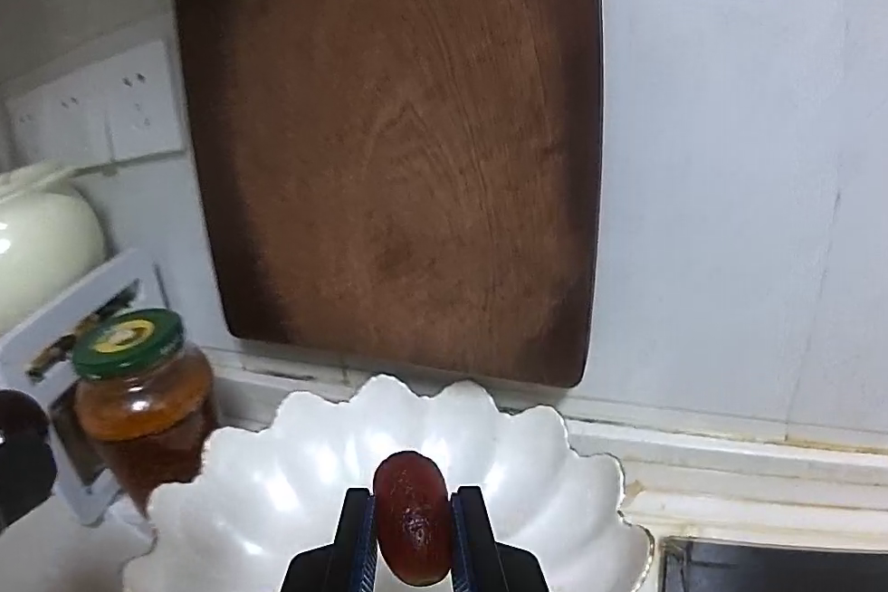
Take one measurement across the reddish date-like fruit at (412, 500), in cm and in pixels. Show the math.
Real span ≈ 3.1 cm
Edges: (408, 450), (420, 587)
Span in pixels = √((420 - 408)² + (587 - 450)²) = 138 px
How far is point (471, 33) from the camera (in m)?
0.25
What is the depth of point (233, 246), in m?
0.38
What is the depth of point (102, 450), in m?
0.33
